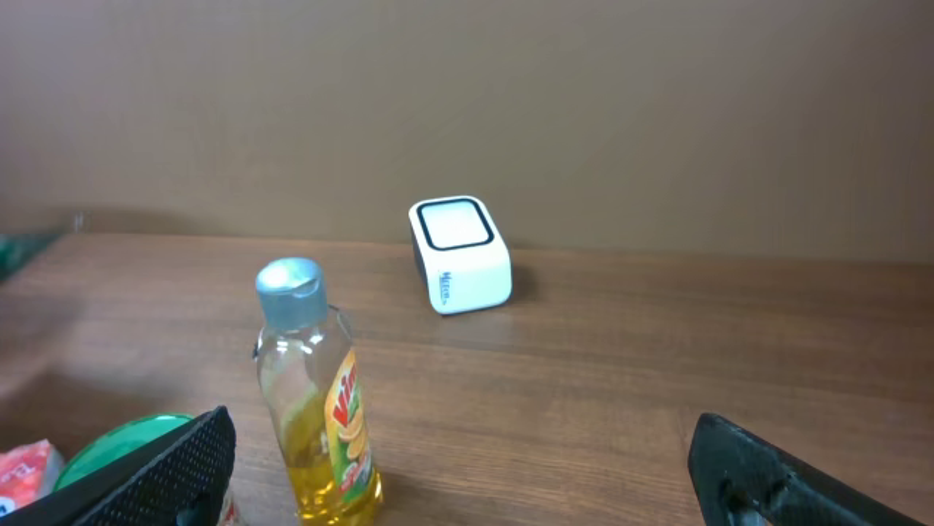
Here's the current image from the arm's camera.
A gripper starting at the camera moves straight at a fixed speed. Which of the white barcode scanner or the bottle @ column 307, row 358 takes less time to reach?
Options: the bottle | the white barcode scanner
the bottle
When handing tools across in bottom-to-top image order, which of the bottle @ column 307, row 358 or the white barcode scanner passes over first?
Options: the bottle | the white barcode scanner
the bottle
If the robot clears objects from right to left in the image, which does it pick first, the bottle @ column 307, row 358 or the white barcode scanner?
Options: the bottle | the white barcode scanner
the white barcode scanner
If this scene were split into depth-ordered layers for compositing, would the layer for the bottle @ column 307, row 358 sit above the layer for the white barcode scanner?
Options: yes | no
yes
If you rotated the image a half turn, which side of the white barcode scanner would the bottle @ column 307, row 358 be on, right or left?
Options: left | right
right
